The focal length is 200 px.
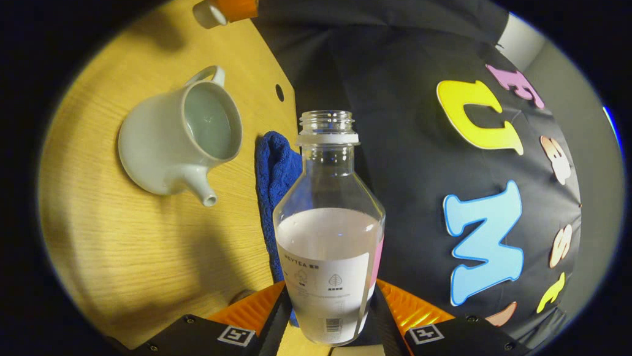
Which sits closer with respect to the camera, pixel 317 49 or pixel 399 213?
pixel 399 213

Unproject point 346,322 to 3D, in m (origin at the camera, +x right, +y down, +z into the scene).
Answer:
(0.016, 0.094, 0.084)

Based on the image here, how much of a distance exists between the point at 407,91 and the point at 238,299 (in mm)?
721

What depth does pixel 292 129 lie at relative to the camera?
581 millimetres

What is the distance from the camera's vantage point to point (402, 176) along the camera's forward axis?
1.609 feet

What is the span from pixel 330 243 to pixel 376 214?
2.6 cm

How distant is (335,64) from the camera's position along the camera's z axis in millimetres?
650

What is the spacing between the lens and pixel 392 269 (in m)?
0.434

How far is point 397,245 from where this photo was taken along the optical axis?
1.469ft

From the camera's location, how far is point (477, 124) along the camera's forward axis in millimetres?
452

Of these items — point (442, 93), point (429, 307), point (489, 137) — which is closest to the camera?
point (429, 307)

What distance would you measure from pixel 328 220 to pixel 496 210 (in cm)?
59.8

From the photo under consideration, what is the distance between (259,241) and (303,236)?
8.70 inches

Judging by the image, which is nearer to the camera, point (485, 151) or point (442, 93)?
point (485, 151)

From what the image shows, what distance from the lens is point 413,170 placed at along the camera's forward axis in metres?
0.485

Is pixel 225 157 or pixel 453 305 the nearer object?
pixel 225 157

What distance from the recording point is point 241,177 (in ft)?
0.916

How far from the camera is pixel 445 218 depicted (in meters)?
0.425

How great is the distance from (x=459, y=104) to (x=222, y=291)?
77.8cm

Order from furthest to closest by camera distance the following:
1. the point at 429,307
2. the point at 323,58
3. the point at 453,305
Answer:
the point at 323,58
the point at 453,305
the point at 429,307

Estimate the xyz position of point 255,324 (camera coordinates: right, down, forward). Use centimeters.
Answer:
(-3.2, 7.8, 6.6)

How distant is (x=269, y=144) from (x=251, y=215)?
16.4cm

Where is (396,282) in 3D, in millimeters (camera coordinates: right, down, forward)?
(211, 310, 421)
